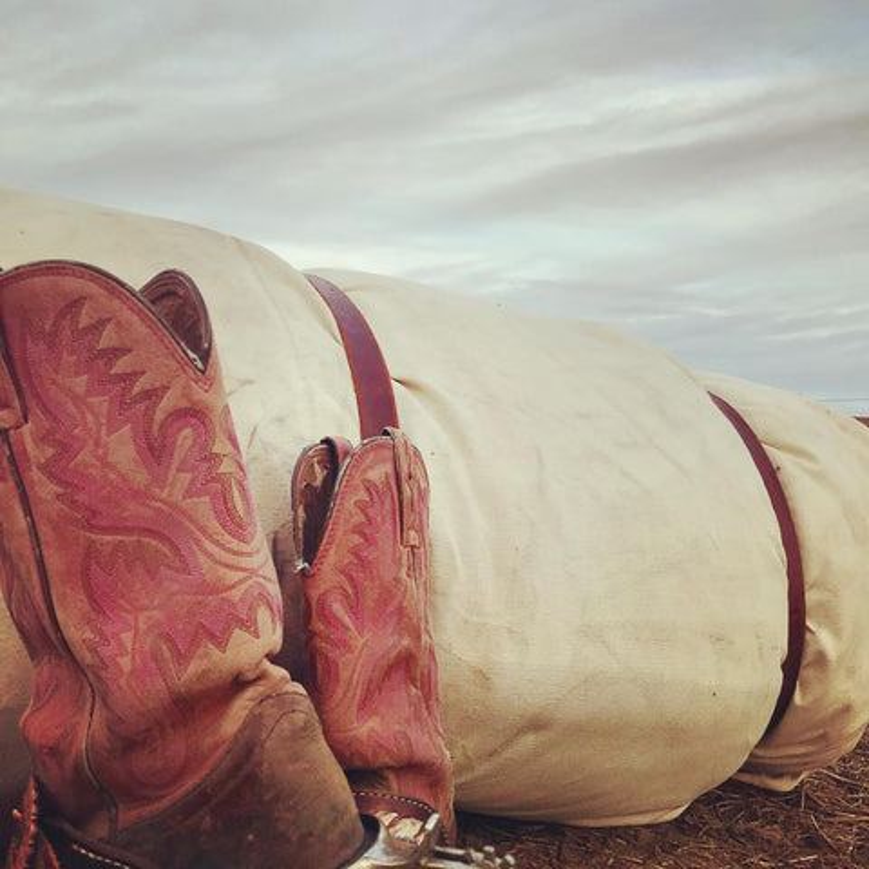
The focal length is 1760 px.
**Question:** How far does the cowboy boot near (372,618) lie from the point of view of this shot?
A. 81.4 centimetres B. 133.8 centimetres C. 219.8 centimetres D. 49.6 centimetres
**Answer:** B

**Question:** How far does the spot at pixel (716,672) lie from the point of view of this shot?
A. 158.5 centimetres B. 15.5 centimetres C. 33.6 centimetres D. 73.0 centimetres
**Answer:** A

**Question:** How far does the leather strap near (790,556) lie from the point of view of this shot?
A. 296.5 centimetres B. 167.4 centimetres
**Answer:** B

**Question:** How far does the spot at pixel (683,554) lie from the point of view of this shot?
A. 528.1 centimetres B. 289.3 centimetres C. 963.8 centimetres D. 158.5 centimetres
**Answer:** D

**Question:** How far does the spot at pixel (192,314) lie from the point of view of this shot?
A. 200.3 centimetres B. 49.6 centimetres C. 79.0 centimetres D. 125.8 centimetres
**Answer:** D

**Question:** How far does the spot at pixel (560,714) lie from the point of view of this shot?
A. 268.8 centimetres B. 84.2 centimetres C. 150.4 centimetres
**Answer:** C

